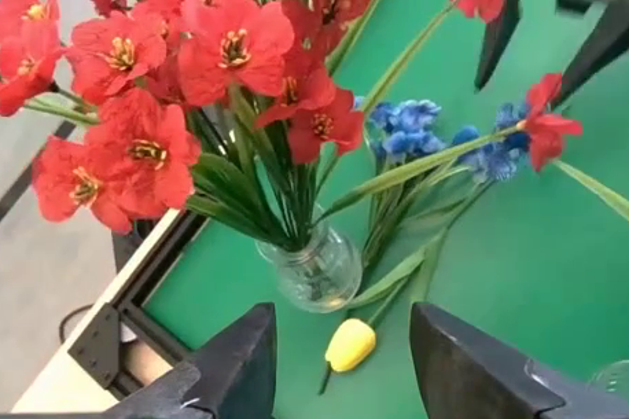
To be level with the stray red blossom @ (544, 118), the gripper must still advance 7.3 centimetres.
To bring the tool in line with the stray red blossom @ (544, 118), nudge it right.
